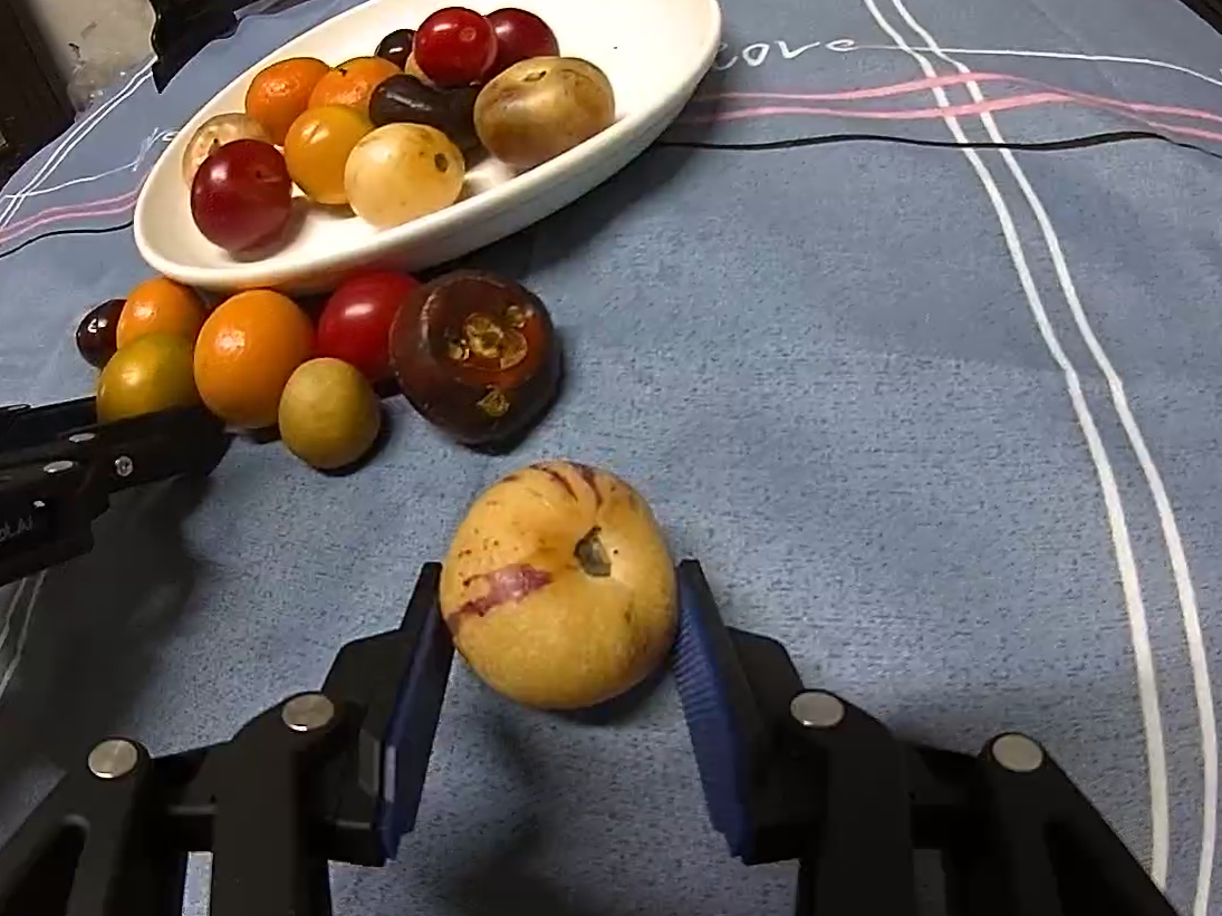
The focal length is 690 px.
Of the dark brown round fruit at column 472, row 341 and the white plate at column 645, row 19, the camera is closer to the dark brown round fruit.
